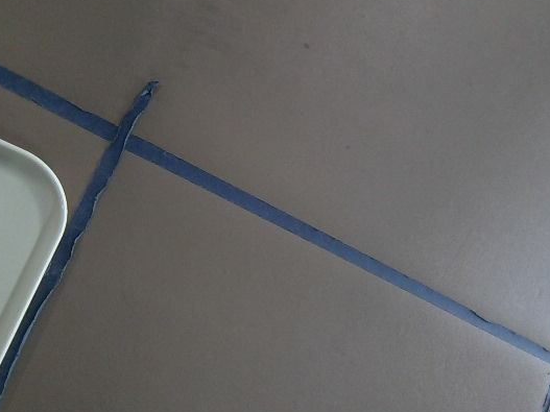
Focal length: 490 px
depth to the spot at pixel column 238, row 164 = 305 millimetres
the spot at pixel column 28, row 29 camera distance = 260 millimetres
depth at the spot at pixel column 63, row 223 = 257 millimetres
the spot at pixel column 314, row 140 depth (from camera) = 326 millimetres
true distance the spot at pixel column 395, row 353 to the spot at pixel column 63, row 223 = 242 millimetres
front-most of the spot at pixel column 529, row 322, the spot at pixel column 253, row 25 = the spot at pixel column 253, row 25
estimated depth of the spot at pixel column 395, row 353 = 352 millimetres
